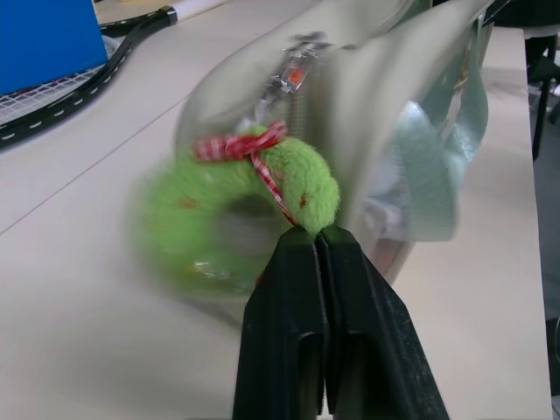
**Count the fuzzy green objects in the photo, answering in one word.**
One

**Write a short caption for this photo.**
Gripper holding a fuzzy green wreath charm

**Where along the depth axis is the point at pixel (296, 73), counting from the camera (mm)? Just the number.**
119

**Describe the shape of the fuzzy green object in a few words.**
Round ring with a hole

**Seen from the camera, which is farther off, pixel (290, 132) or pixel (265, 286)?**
pixel (290, 132)

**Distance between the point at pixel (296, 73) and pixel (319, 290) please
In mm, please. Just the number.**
82

